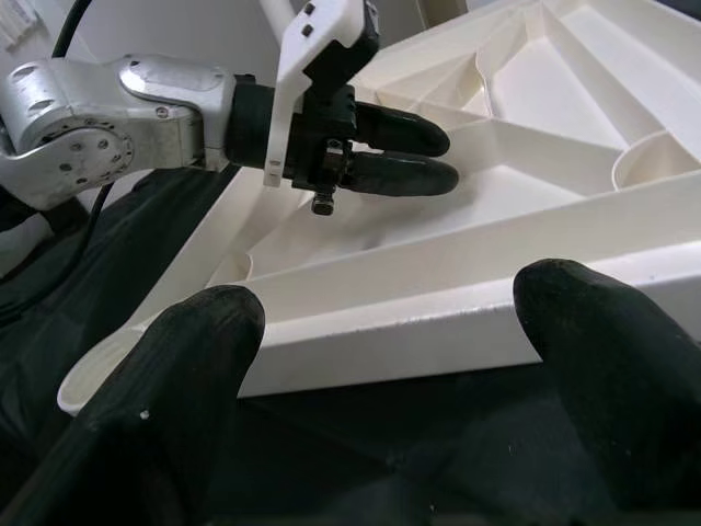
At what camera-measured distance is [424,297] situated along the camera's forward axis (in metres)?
0.16

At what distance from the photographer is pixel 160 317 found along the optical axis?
0.259 feet

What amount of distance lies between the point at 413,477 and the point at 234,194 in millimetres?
232

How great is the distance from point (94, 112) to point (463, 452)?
219 mm

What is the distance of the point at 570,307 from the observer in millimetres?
80

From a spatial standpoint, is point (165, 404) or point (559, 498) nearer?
point (165, 404)

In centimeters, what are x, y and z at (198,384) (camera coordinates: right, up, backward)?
(-2.4, -2.0, -6.8)

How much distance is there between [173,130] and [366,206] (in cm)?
13.1

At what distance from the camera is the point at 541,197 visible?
231 mm

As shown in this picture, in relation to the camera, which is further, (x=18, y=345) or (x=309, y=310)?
(x=18, y=345)

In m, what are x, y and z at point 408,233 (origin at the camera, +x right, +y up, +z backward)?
(0.033, 0.014, -0.263)

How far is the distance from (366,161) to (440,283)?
0.344ft

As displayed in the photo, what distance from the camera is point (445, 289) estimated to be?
0.16m

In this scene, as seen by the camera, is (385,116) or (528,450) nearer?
(528,450)

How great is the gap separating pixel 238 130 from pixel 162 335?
0.19 m

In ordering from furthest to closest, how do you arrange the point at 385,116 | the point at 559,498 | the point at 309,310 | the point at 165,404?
the point at 385,116, the point at 309,310, the point at 559,498, the point at 165,404

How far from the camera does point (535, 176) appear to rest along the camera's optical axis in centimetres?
24.8

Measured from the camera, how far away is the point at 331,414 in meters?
0.19

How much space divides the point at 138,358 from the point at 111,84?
20.5 cm

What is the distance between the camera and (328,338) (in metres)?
0.17

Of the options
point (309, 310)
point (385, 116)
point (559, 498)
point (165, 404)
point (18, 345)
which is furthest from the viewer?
point (18, 345)

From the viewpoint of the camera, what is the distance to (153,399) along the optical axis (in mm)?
60

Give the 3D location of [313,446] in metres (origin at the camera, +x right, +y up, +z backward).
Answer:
(-0.016, -0.077, -0.179)
